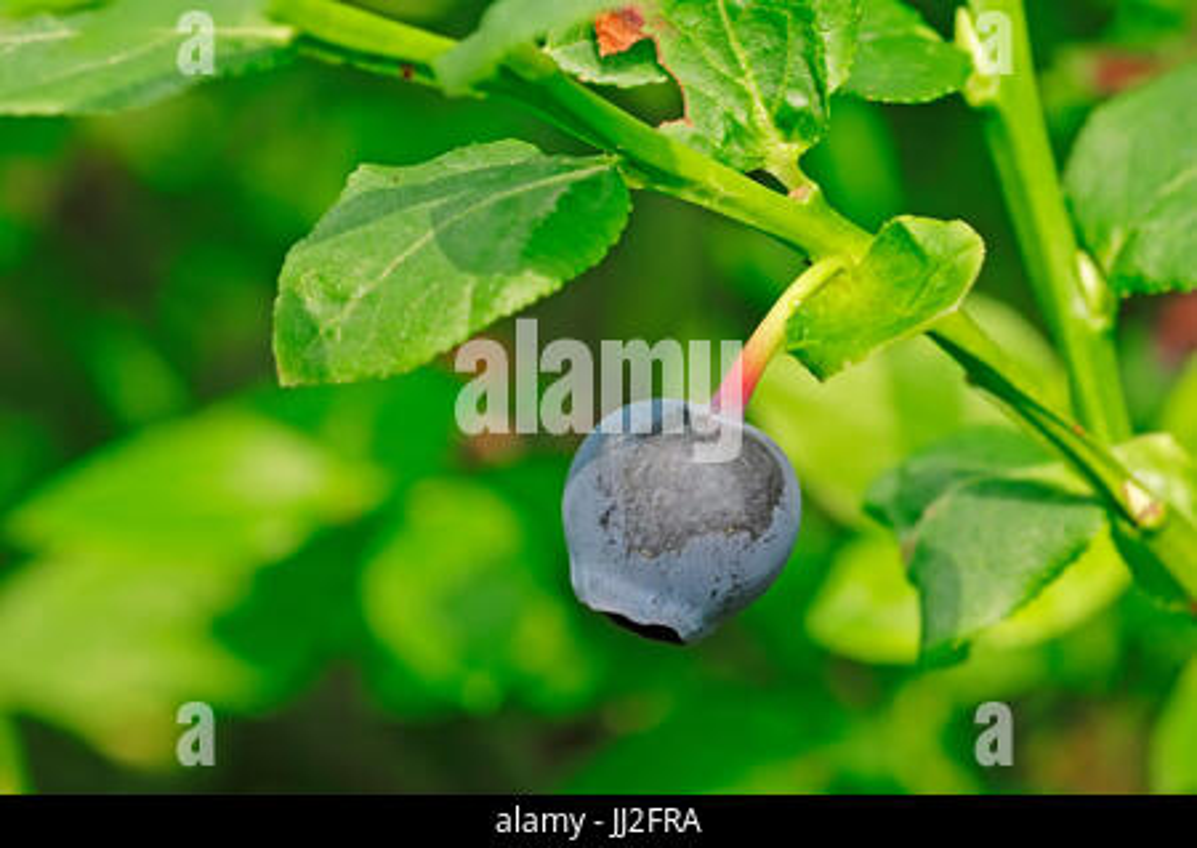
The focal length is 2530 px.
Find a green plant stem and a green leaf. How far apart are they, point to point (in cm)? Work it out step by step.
Green plant stem: pixel (770, 338), depth ≈ 8.7 cm
Green leaf: pixel (440, 256), depth ≈ 8.4 cm
Difference across the image ≈ 1.1 cm
Depth difference = 8.7 − 8.4 = 0.3 cm
Total distance = √(difference across the image² + depth difference²) = √(1.1² + 0.3²) = 1.1 cm
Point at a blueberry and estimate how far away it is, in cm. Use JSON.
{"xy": [676, 519], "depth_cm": 8.4}
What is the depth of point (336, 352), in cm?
8.3
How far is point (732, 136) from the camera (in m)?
0.087
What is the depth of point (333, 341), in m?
0.083
